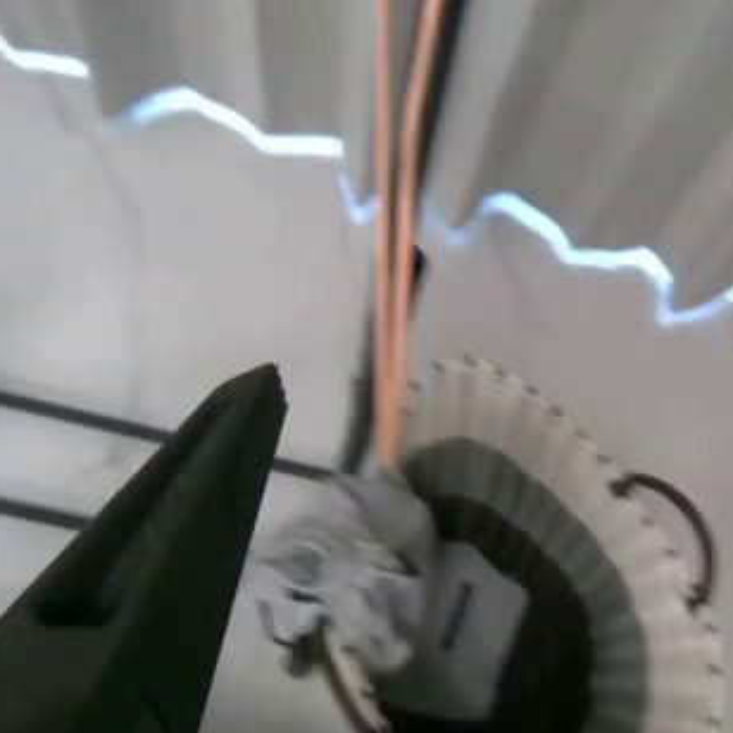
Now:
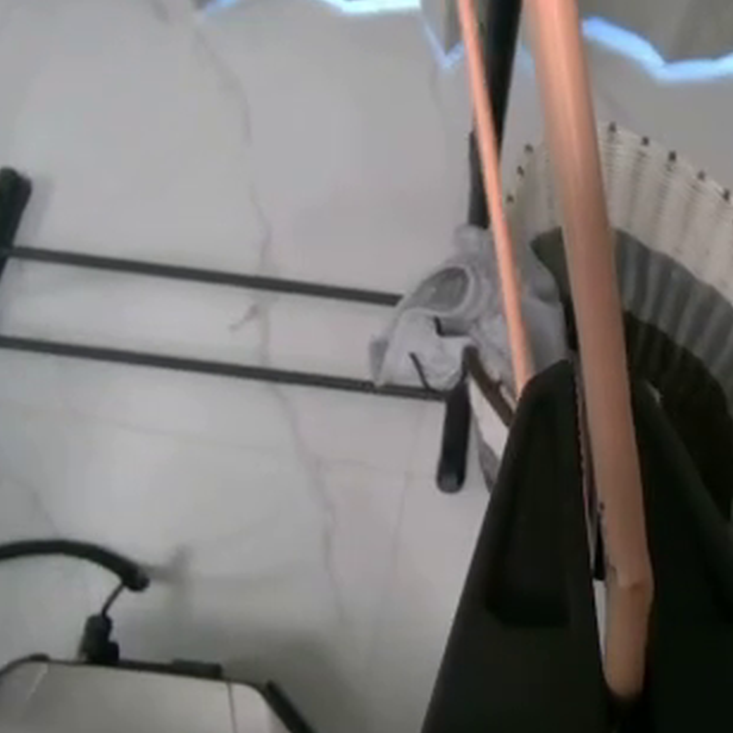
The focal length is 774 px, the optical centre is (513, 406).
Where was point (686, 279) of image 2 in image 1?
[559, 509]
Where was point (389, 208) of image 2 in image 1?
[276, 360]
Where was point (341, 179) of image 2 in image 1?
[230, 323]
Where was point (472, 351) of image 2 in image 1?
[325, 618]
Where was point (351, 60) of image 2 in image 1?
[259, 199]
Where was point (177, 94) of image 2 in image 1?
[66, 208]
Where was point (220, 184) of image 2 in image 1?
[97, 312]
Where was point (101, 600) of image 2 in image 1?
out of view
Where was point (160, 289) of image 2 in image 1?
[9, 420]
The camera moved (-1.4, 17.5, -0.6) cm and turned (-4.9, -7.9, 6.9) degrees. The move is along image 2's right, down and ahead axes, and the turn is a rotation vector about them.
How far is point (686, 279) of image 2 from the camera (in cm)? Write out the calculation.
Match in image 1: (559, 509)
Lens distortion: small
Corrected for the turn = (559, 509) rotated by (4.9, 7.9, -6.9) degrees = (675, 431)
Disparity in y = 431 - 279 = 152 px
Pixels from centre = 431 - 406 = 25 px
Depth = (focal length * move down - pixels from centre * move ahead) / disparity = (774 * 17.5 - 25 * (-0.6)) / 152 = (13545 - (-15)) / 152 = 13560 / 152 = 89.2 cm
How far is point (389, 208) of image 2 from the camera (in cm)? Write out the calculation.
Match in image 1: (276, 360)
Lens distortion: small
Corrected for the turn = (276, 360) rotated by (4.9, 7.9, -6.9) degrees = (380, 318)
Disparity in y = 318 - 208 = 110 px
Pixels from centre = 318 - 406 = -88 px
Depth = (focal length * move down - pixels from centre * move ahead) / disparity = (774 * 17.5 - (-88) * (-0.6)) / 110 = (13545 - 52.8) / 110 = 13492.2 / 110 = 122.7 cm
